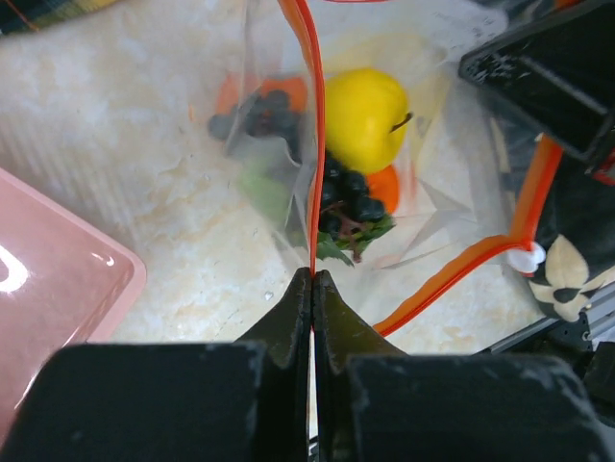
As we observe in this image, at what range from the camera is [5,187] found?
0.291 metres

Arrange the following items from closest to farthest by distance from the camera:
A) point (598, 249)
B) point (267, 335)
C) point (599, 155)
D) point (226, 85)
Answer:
1. point (267, 335)
2. point (599, 155)
3. point (226, 85)
4. point (598, 249)

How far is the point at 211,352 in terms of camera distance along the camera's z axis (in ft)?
0.111

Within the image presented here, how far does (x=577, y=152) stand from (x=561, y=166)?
0.921ft

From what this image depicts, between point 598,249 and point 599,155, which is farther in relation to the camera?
point 598,249

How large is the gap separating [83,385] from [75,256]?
0.330m

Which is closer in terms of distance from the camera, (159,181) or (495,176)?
(159,181)

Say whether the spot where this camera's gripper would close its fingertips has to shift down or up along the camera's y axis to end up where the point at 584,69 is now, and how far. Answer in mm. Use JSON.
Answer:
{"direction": "up", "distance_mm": 85}

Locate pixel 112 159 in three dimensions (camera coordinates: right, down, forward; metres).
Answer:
(-0.171, -0.062, 0.319)

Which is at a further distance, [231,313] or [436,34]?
[436,34]

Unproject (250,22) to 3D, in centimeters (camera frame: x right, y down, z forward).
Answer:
(-6.0, -20.0, 35.7)

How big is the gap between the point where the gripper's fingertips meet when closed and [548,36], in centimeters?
13.9

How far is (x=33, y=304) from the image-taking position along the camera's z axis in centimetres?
30.1

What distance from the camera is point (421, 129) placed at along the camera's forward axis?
43.4cm

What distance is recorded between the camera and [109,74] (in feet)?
1.034

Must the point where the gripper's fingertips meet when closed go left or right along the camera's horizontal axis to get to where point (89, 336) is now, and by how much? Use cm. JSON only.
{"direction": "left", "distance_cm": 14.9}

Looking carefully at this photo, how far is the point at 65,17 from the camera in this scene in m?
0.296

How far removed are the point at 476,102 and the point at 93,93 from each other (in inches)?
16.41

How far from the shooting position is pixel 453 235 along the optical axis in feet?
1.505

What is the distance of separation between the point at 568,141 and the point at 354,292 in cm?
28.0

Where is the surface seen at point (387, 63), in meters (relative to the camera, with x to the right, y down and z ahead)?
(0.083, -0.186, 0.412)

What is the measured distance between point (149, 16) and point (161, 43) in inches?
0.94

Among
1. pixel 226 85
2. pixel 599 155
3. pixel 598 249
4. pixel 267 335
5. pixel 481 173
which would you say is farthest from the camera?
pixel 481 173

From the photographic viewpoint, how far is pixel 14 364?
298mm

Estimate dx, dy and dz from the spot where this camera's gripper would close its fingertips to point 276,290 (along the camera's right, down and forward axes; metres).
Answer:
(-0.037, 0.039, 0.228)

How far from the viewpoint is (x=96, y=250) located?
1.034 feet

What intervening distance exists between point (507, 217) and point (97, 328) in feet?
1.543
